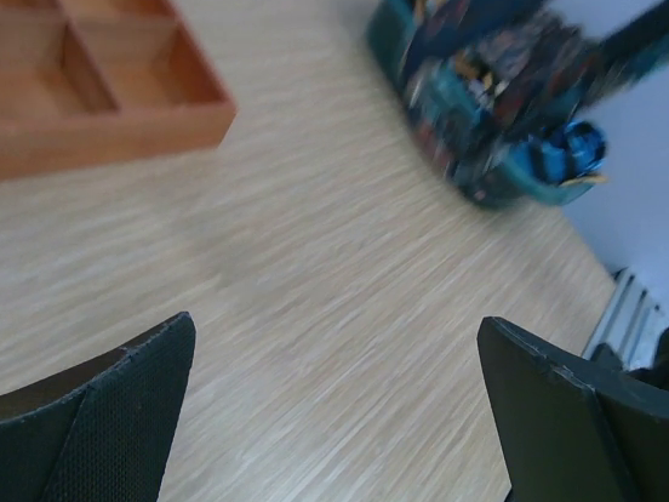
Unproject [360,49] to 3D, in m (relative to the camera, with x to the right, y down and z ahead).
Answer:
(0.034, -0.257, 0.611)

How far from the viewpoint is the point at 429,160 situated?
570 millimetres

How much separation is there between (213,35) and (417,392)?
1.272 ft

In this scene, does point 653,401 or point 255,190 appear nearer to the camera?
point 653,401

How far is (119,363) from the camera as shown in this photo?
0.101m

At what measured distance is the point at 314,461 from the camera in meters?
0.315

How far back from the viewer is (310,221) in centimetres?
42.1

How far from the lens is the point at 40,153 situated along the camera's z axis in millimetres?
297

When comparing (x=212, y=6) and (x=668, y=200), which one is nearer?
(x=212, y=6)

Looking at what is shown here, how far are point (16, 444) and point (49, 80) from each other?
355 millimetres

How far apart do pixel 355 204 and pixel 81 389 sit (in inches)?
15.29

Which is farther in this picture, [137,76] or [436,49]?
[436,49]

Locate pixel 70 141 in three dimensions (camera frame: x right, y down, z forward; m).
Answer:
(-0.164, -0.068, 0.302)

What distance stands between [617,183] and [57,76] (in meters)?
0.693

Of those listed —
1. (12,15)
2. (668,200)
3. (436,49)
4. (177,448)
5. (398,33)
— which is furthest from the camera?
(668,200)

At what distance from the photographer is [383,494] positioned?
328 millimetres

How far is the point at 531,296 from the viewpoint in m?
0.546

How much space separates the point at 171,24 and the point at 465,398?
39.4cm

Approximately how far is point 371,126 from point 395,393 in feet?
0.995

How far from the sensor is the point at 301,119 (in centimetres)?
48.3

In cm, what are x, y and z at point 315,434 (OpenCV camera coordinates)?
(-1.3, 12.7, 32.5)

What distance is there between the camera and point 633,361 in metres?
0.587

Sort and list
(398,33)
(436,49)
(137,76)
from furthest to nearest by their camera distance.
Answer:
(398,33)
(436,49)
(137,76)
